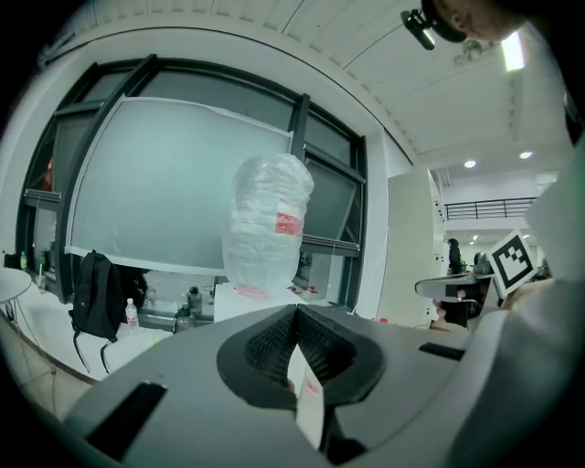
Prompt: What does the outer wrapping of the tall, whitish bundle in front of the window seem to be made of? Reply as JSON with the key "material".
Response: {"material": "plastic"}

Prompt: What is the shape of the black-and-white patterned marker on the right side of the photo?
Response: Square, tilted at an angle

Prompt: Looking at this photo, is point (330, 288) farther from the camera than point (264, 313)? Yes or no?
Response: Yes.

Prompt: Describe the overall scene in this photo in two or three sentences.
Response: A fisheye view shows an indoor room with a white ceiling and large dark-framed windows, seen past the grey and black body of a gripper. A tall wrapped bundle stands near the windows, with a black backpack and some bottles off to the left. On the right, a square black-and-white marker is visible, with a brighter area and a railing behind it.

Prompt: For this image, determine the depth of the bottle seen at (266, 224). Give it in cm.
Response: ~36.7cm.

